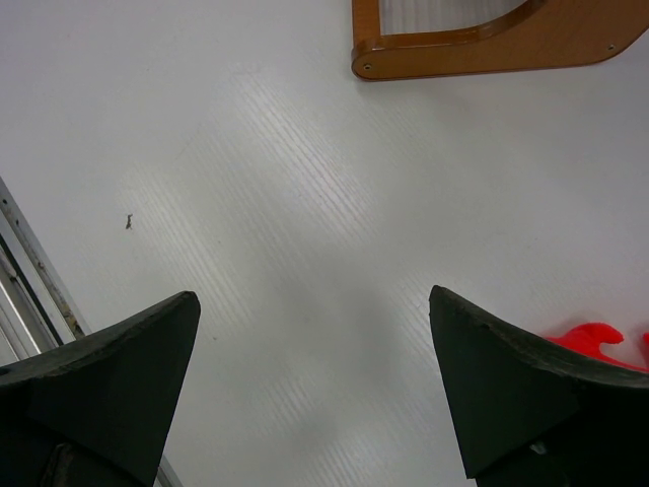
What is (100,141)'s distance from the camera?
1.062ft

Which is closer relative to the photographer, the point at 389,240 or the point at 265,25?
the point at 389,240

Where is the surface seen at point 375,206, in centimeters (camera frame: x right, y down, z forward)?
(3.6, -2.9, 29.5)

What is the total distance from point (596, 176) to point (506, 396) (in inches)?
10.35

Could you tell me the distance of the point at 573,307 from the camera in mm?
272

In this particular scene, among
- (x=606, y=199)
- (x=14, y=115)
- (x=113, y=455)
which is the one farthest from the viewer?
(x=14, y=115)

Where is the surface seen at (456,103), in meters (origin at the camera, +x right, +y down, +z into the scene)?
(0.098, -0.107, 0.299)

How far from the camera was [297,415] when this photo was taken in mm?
281

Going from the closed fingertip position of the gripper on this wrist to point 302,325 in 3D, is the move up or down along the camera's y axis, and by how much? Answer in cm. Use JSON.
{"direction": "down", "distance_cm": 3.7}

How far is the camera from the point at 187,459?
0.933 feet

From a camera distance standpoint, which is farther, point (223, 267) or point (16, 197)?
point (16, 197)

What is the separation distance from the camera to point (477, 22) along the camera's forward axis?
305 millimetres

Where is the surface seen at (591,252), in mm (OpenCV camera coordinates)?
(184, 4, 276)

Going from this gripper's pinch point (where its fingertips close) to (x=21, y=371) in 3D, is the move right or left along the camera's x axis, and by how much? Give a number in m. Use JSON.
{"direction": "left", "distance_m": 0.054}

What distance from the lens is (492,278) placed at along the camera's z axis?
0.918ft

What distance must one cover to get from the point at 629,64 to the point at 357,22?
201mm

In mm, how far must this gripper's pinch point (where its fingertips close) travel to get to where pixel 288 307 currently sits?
146

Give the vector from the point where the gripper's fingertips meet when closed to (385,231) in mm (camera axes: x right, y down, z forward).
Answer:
(48, -30, 142)

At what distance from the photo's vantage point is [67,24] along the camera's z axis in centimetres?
34.2

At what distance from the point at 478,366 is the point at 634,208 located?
256 millimetres

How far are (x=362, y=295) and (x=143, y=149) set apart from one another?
0.208 m

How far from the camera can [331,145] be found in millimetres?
304

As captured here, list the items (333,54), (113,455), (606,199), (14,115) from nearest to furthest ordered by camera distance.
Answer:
(113,455) < (606,199) < (333,54) < (14,115)

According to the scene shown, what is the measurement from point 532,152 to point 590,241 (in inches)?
2.93

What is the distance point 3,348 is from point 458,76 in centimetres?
41.0

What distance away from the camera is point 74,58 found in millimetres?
336

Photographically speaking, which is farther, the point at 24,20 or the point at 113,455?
the point at 24,20
